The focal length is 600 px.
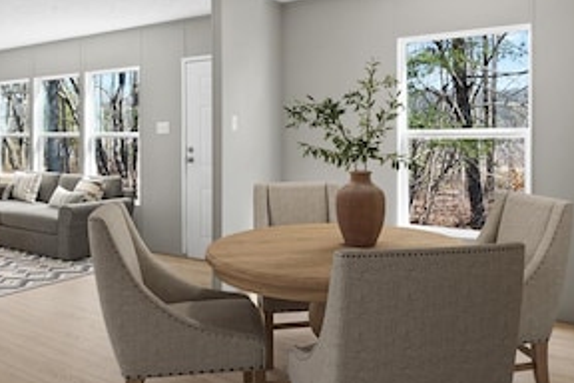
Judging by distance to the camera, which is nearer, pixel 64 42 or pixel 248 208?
pixel 248 208

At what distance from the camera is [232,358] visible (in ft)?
7.67

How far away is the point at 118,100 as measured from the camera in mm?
6592

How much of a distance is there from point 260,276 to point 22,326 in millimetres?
2263

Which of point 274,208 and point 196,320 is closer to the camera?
point 196,320

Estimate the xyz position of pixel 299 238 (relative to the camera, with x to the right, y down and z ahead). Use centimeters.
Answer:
(4, 21, 291)

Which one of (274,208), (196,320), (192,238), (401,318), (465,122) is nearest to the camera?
(401,318)

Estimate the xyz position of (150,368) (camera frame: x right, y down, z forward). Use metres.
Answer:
(-0.52, 0.66, 2.26)

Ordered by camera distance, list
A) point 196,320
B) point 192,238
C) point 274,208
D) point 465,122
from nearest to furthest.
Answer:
point 196,320
point 274,208
point 465,122
point 192,238

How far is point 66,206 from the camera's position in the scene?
18.3ft

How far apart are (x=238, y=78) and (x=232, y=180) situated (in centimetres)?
80

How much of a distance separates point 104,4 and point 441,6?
2.78 meters

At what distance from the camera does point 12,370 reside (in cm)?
304

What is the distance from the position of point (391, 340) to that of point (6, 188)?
20.6 ft

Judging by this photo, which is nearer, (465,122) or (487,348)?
(487,348)

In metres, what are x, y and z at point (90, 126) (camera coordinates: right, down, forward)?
(-2.33, -0.76, 6.74)

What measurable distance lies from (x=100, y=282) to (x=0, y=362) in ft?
4.54

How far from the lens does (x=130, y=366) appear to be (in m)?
2.25

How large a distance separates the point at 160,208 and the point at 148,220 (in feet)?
0.74

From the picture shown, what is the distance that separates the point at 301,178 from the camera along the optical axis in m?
5.30

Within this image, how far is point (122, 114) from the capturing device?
6.58m

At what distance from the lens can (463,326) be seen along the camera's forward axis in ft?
5.81

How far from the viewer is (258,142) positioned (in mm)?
5023
